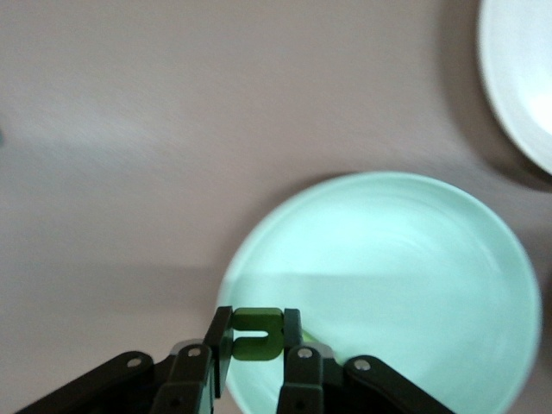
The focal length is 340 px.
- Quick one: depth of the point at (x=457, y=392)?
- ~23.3 centimeters
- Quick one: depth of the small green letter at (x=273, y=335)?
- ~14.9 centimeters
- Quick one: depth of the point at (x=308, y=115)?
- ~21.1 centimeters
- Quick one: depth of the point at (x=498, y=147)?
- ~21.5 centimeters
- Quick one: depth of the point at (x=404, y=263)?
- ~22.3 centimeters
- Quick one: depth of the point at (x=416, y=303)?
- ~22.7 centimeters
